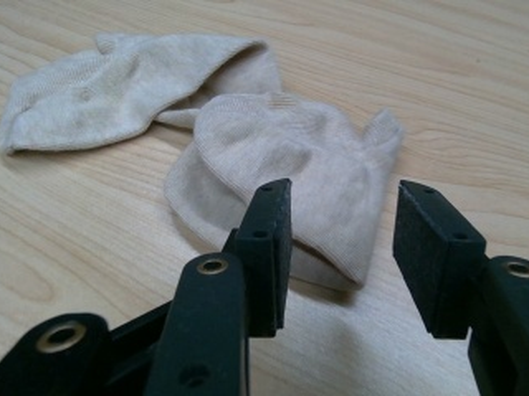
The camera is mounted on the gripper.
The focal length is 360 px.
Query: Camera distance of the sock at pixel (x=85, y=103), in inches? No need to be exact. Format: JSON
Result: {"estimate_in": 7}
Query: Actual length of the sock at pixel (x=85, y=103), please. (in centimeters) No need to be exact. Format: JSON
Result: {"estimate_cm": 12}
